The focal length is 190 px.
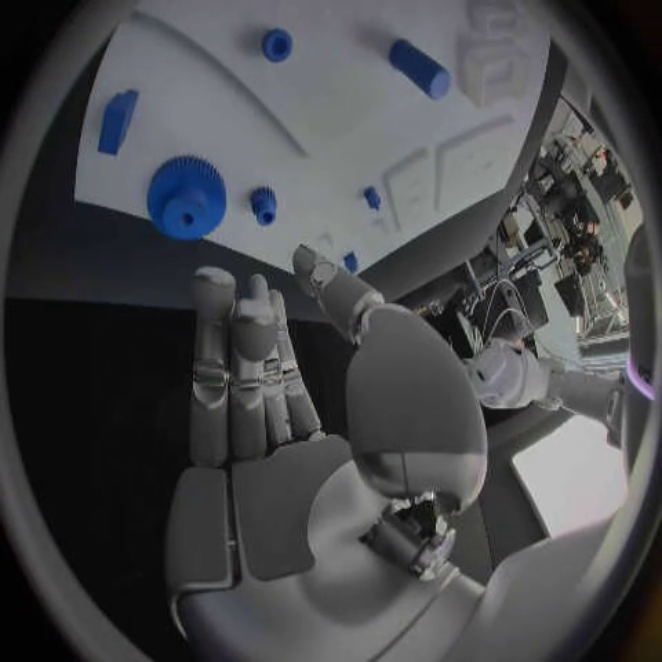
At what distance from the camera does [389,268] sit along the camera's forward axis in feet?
1.300

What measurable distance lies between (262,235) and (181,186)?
9.8 centimetres

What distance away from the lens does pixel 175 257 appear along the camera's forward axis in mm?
150

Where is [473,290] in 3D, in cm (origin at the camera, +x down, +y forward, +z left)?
(-22.7, 106.0, -104.6)

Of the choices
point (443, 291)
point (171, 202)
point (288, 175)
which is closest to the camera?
point (171, 202)

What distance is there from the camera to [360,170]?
14.5 cm

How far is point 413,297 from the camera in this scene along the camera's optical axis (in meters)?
1.304

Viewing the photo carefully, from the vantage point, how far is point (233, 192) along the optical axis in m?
0.122

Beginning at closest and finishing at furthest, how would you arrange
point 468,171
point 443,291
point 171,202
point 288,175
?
point 171,202 < point 288,175 < point 468,171 < point 443,291

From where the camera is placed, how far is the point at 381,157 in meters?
0.136

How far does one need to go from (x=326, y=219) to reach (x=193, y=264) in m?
0.154

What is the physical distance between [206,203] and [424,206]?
250 mm

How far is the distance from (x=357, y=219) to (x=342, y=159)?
84 mm

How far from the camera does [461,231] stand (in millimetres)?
332

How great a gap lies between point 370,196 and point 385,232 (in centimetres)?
9.6

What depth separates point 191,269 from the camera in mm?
176

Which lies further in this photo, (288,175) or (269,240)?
(269,240)

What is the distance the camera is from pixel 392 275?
1.436 ft

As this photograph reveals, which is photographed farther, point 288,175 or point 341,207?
point 341,207

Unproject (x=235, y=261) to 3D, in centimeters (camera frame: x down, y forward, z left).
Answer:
(-6.6, 19.9, 10.7)

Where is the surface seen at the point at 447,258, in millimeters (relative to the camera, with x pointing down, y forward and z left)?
(-172, 472, -364)

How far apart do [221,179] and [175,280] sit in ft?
0.440

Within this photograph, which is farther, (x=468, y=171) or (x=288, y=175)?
(x=468, y=171)
